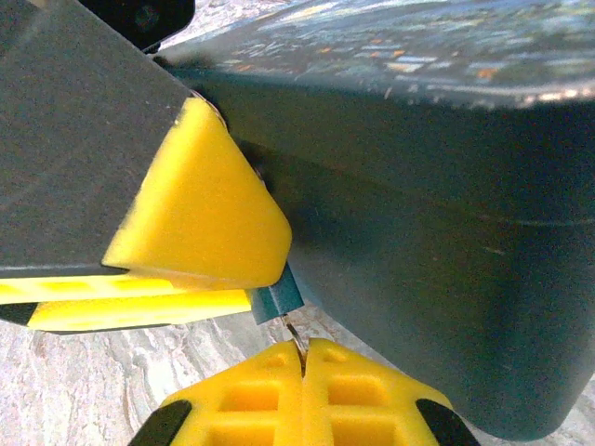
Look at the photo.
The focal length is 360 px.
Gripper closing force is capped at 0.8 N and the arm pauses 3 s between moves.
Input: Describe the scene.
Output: A large, dark teal object with rounded edges and a shiny, speckled top fills the right side. At the left is a dark grey and yellow object with a small teal piece near its lower corner. Yellow gripper jaws reach in from the bottom, over a pale, streaky surface.
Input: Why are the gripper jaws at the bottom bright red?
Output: They aren't red; they're yellow.
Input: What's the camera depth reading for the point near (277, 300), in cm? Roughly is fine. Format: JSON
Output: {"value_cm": 8}
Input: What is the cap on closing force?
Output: The closing force is capped at 0.8 N.
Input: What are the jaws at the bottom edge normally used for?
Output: Gripping and holding objects
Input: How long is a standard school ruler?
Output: About 30 cm
